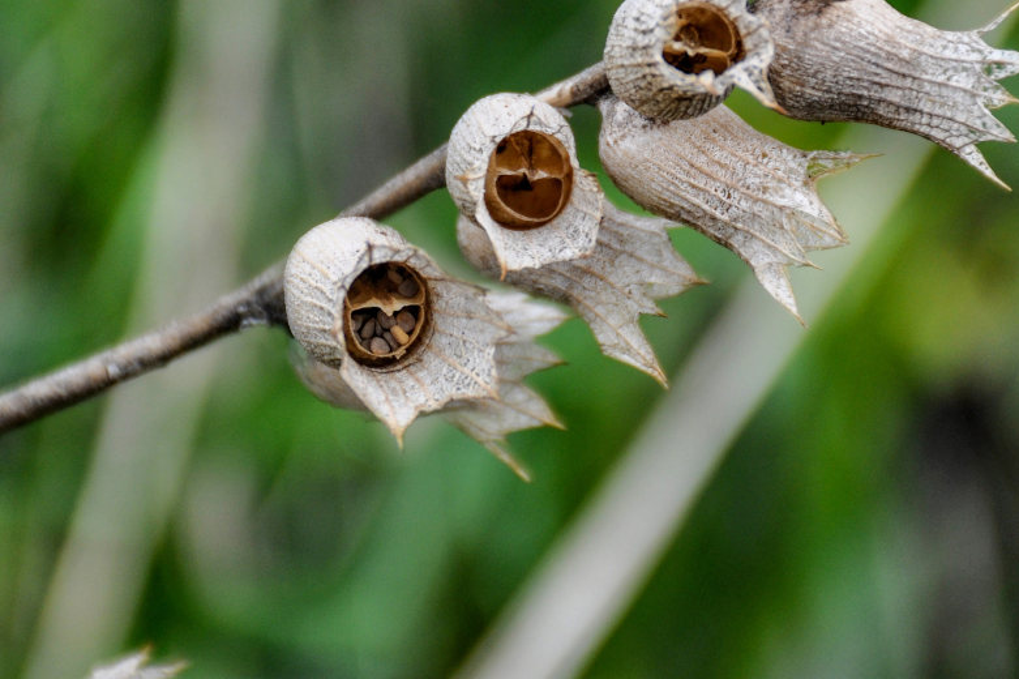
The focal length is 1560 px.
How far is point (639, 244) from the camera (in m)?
0.144
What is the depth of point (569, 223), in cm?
13.4
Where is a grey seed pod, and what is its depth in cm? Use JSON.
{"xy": [889, 71], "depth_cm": 13.8}
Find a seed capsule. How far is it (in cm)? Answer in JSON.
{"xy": [373, 319], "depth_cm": 13.9}
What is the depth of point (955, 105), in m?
0.139
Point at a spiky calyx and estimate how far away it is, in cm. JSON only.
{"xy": [728, 184], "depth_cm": 13.9}
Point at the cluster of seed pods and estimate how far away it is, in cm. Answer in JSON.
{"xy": [653, 161], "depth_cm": 13.8}
